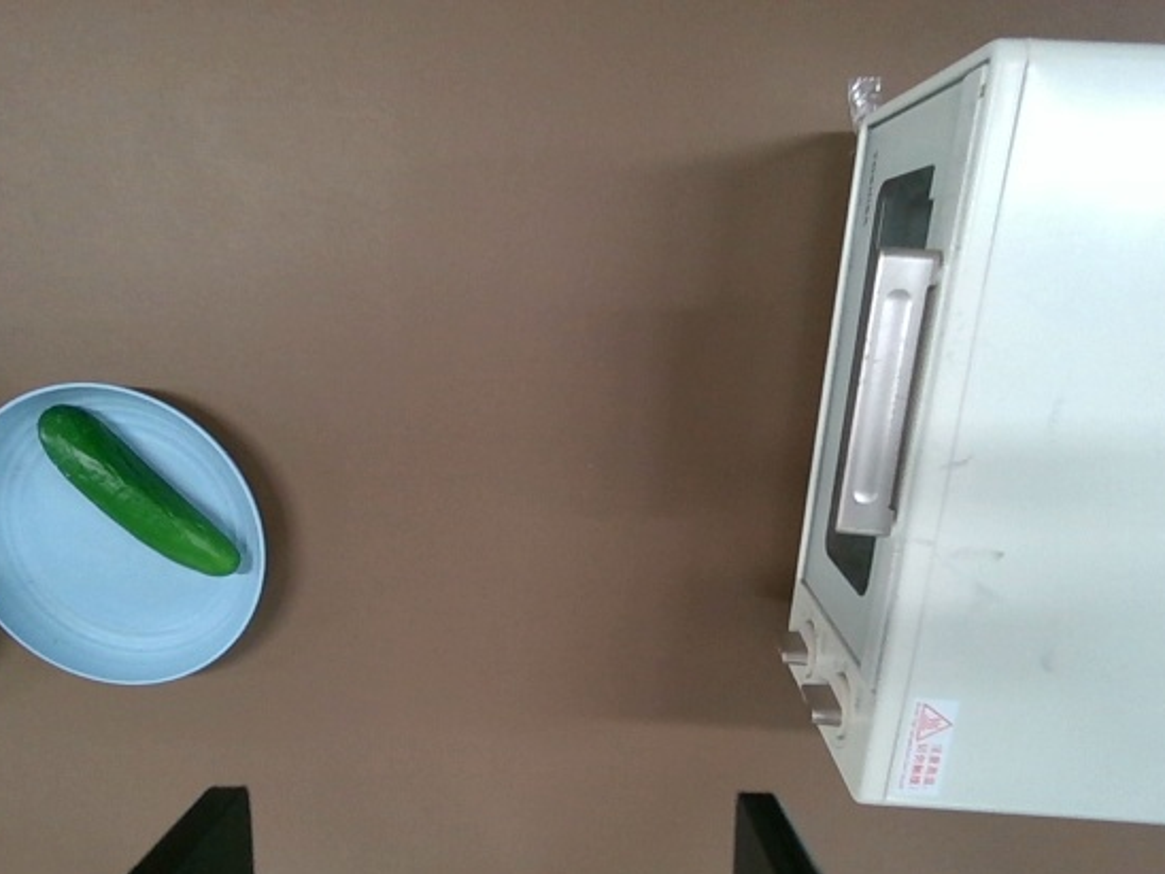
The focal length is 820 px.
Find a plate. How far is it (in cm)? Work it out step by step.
Position in the image: (98, 604)
Edges: (108, 385), (108, 681)
Apparent span = 681 − 385 = 296 px
True span ≈ 22.3 cm
Distance from the camera = focal length × true span / apparent span = 820 × 22.3 / 296 = 61.8 cm
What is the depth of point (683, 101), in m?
0.51
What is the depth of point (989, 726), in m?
0.40
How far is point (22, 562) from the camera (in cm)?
60.3
